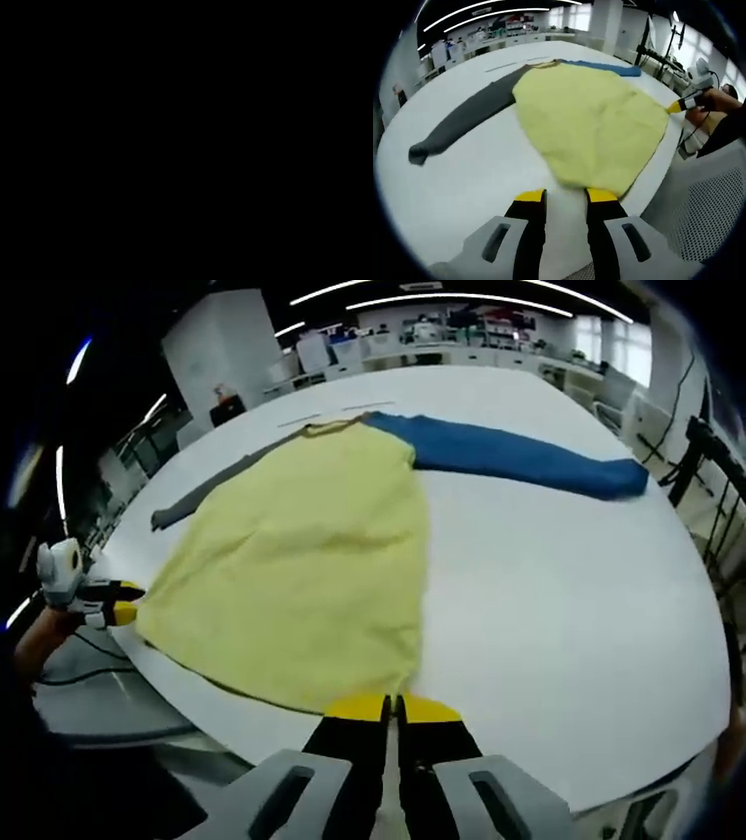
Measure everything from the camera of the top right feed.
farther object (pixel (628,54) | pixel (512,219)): Pixel (628,54).
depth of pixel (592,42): 325.6 cm.
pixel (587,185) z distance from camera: 12.9 cm.
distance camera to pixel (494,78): 30.3 cm.
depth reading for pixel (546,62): 39.8 cm.
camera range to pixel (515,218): 6.2 cm.
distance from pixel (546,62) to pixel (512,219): 47.3 cm.
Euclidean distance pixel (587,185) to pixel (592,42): 463.6 cm.
